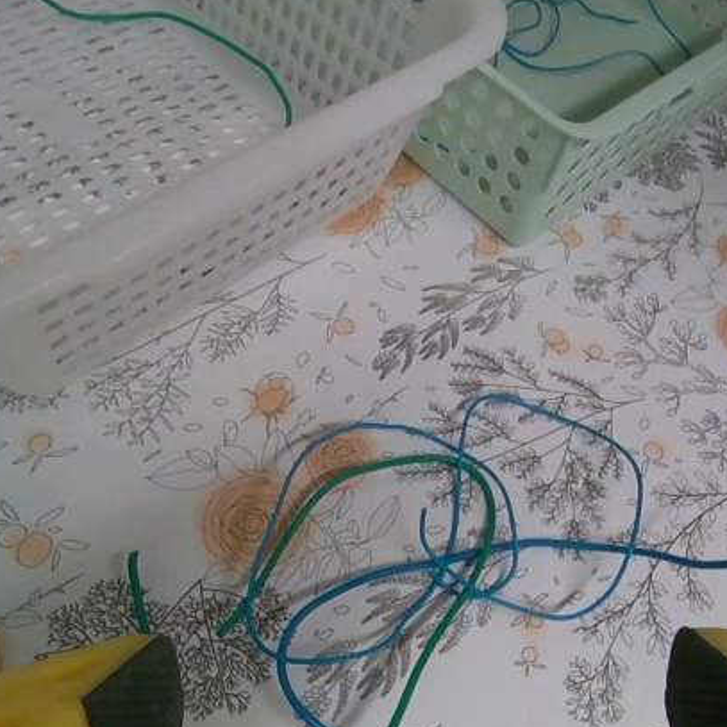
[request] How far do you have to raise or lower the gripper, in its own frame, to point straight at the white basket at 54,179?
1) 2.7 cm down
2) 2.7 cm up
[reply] 2)
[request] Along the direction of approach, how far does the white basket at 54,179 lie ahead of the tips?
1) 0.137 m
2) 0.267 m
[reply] 2)
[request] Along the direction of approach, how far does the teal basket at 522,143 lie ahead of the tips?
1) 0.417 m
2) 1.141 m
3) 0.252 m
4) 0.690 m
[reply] 3)
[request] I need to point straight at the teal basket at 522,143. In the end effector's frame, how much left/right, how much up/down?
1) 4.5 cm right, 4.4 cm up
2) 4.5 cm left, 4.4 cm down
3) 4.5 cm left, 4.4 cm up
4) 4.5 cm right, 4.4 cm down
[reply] 1)
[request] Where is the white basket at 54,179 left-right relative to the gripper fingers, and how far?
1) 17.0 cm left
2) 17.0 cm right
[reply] 1)
